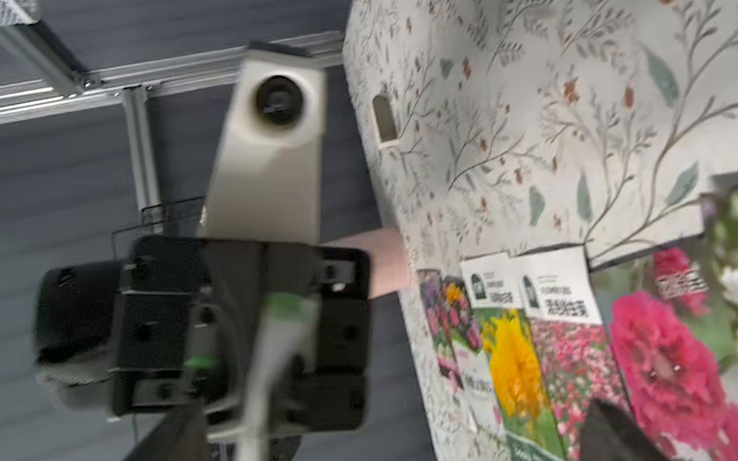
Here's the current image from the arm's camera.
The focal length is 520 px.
the spot at x=138, y=247 further from lens than the spot at x=136, y=165 No
How far into the scene is the spot at x=82, y=122, counting from the camera? Round it. Tell me briefly. The spot at x=82, y=122 sits about 90cm away.
distance from camera to the spot at x=609, y=48? Round it. Tell me briefly. Roughly 24cm from the viewpoint.
